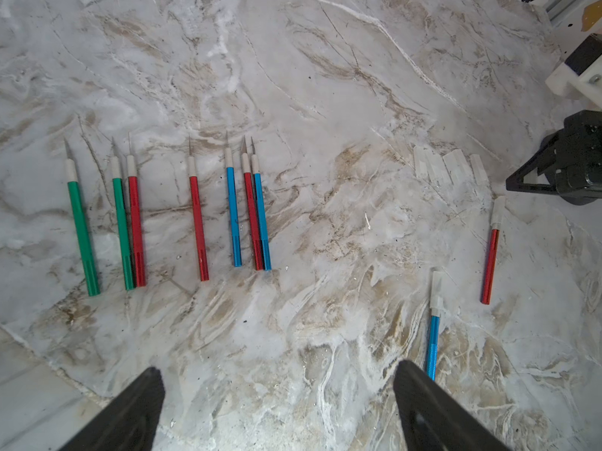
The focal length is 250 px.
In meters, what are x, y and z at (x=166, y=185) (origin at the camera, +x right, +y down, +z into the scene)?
(-0.129, -0.036, 0.232)

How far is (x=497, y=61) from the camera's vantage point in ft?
1.54

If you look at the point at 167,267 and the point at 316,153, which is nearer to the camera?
the point at 167,267

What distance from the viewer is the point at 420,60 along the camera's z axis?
40.4cm

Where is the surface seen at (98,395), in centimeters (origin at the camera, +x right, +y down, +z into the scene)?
(-15.7, 12.3, 17.6)

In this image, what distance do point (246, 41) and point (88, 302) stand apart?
309 mm

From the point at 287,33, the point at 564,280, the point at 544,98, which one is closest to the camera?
the point at 287,33

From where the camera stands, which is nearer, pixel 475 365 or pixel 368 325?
pixel 368 325

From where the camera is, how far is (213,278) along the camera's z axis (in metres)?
0.23

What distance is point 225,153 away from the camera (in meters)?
0.25

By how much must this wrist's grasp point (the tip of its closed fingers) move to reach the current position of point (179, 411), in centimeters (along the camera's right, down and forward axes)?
(-8.9, 8.8, 9.9)

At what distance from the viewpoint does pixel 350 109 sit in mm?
335

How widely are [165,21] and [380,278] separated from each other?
0.36 m

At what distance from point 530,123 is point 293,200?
434 mm

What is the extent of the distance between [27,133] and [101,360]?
0.20 m

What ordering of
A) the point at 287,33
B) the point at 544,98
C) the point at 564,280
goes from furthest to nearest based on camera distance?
the point at 544,98 → the point at 564,280 → the point at 287,33

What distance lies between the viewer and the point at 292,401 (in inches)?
8.84

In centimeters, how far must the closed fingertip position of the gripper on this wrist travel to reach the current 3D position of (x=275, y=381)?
15.3

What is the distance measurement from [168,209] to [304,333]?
0.559 feet

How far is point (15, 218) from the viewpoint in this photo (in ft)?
0.60

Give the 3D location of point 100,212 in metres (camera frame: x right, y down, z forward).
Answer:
(-0.177, -0.011, 0.206)

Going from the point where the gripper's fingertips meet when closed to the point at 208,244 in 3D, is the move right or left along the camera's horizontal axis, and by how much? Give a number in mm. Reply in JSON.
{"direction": "left", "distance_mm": 78}

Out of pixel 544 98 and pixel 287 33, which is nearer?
pixel 287 33

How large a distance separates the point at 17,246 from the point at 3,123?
0.10m

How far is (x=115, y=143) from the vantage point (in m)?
0.22

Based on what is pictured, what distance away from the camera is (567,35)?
1.964 ft

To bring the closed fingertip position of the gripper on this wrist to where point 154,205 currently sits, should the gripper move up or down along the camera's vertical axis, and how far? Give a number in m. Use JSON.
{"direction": "up", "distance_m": 0.070}
